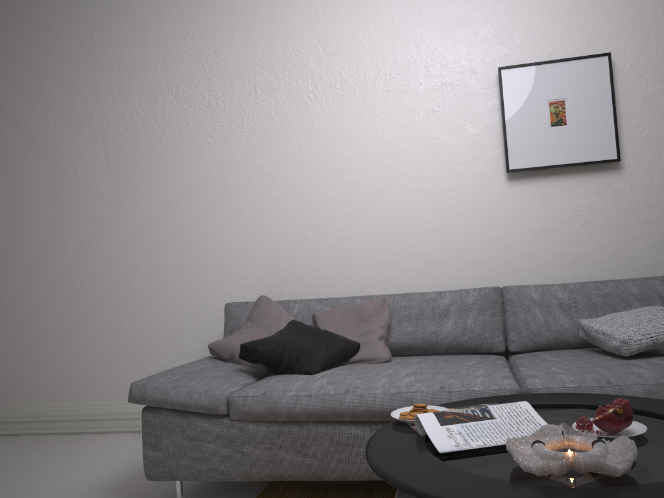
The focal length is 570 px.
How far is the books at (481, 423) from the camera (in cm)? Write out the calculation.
Endpoints: (421, 435), (541, 417)
Actual size: about 32.1 cm
Size in pixels = sqrt((541 - 421)^2 + (435 - 417)^2) = 121 px
Distance = focal length * actual size / size in pixels = 570 * 32.1 / 121 = 151.2 cm
